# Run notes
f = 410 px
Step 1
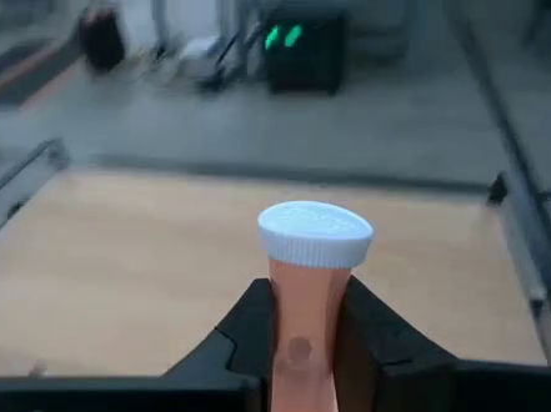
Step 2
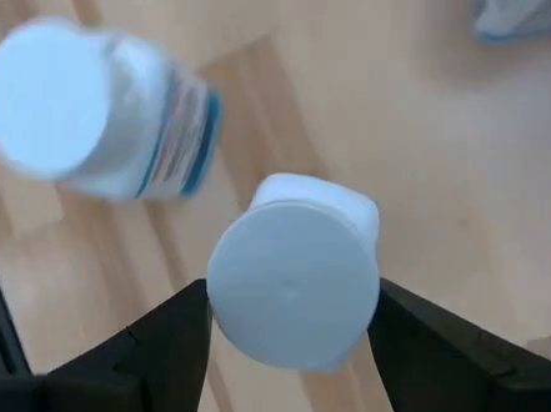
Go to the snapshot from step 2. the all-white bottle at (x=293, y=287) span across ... 3.7 centimetres
